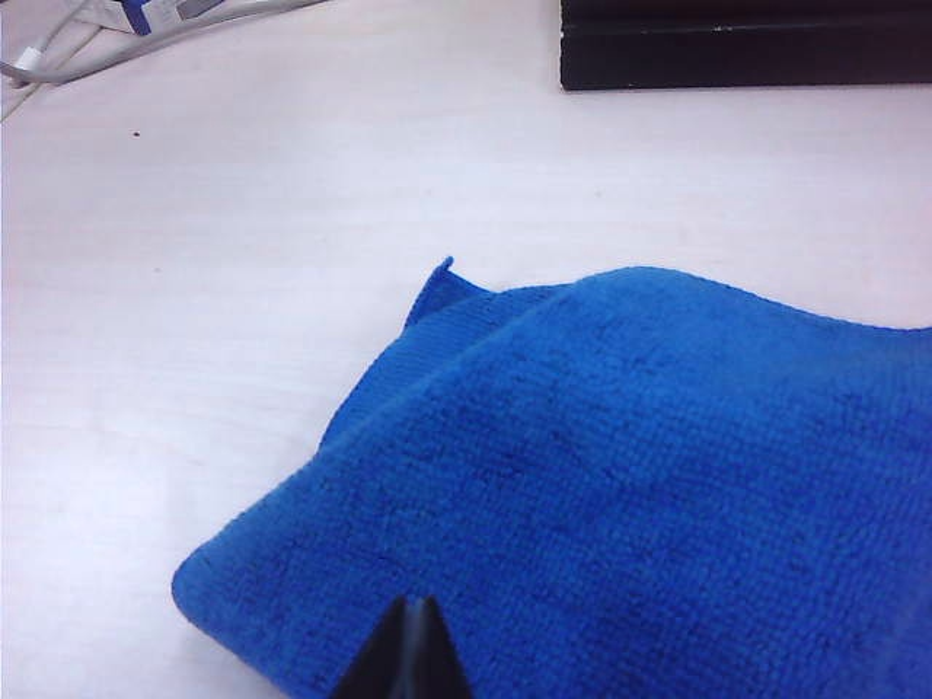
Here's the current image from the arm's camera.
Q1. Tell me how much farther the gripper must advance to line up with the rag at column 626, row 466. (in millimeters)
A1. 35 mm

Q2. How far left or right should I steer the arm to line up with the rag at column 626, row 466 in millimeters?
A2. 38 mm to the right

